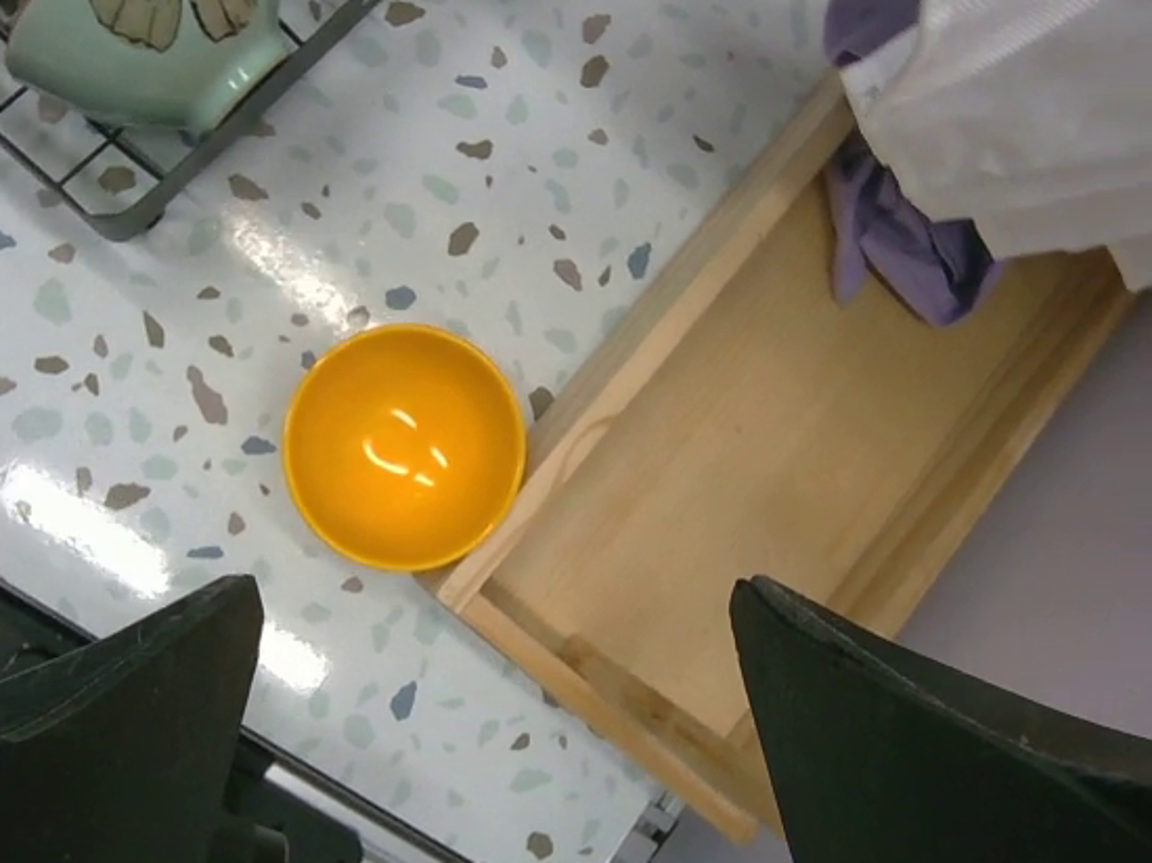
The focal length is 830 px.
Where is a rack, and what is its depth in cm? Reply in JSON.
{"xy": [118, 179], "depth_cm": 37.7}
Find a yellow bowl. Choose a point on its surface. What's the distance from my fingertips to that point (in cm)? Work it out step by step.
Where the fingertips would meet: pixel (492, 585), depth ≈ 14.9 cm
Yellow bowl: pixel (403, 430), depth ≈ 40.4 cm
Ahead = object depth - fingertip depth = 40.4 - 14.9 = 25.5 cm
Right of the fingertips ≈ -4.6 cm
Down from the fingertips ≈ -4.5 cm
Total distance = √(ahead² + right² + down²) = √(25.5² + (-4.6)² + (-4.5)²) = 26.3 cm
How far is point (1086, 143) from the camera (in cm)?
25.7
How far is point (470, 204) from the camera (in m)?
0.429
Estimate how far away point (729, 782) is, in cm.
30.2
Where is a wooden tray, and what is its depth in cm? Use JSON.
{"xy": [761, 426], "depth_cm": 49.0}
